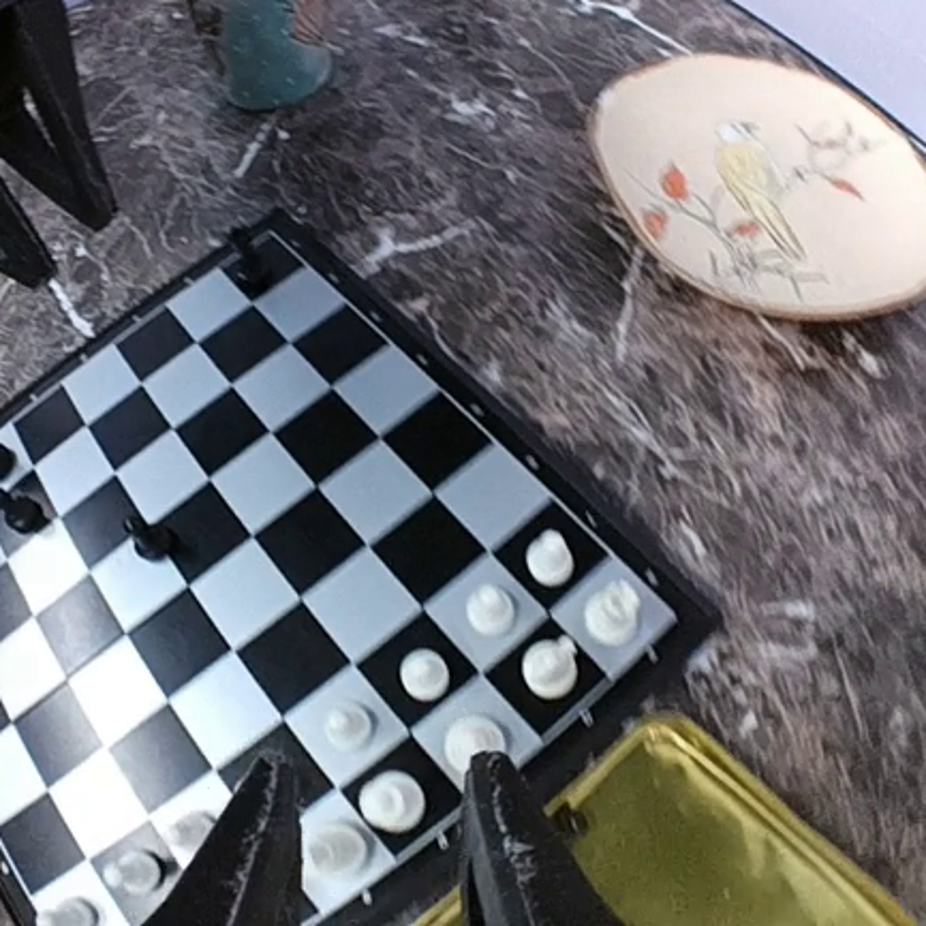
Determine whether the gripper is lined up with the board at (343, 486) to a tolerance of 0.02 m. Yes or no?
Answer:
no
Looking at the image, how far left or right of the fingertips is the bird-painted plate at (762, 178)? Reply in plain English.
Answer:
Centering the tool tip on the bird-painted plate at (762, 178) calls for a sideways translation of 0.201 m right.
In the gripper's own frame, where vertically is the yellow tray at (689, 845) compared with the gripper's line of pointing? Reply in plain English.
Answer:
The gripper's vertical error to the yellow tray at (689, 845), expressed in its own frame, is 0.138 m down.
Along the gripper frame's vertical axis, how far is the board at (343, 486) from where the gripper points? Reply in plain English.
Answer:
The gripper's vertical error to the board at (343, 486), expressed in its own frame, is 0.059 m down.
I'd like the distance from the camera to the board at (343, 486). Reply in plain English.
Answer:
The board at (343, 486) is at a depth of 0.281 m.
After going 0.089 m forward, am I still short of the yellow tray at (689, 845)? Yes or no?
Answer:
no
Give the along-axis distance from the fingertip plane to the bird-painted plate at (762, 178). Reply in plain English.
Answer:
The approach depth from the fingertips to the bird-painted plate at (762, 178) is about 0.297 m.
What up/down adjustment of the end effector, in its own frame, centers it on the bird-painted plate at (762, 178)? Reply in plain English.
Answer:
The gripper's vertical error to the bird-painted plate at (762, 178), expressed in its own frame, is 0.054 m up.
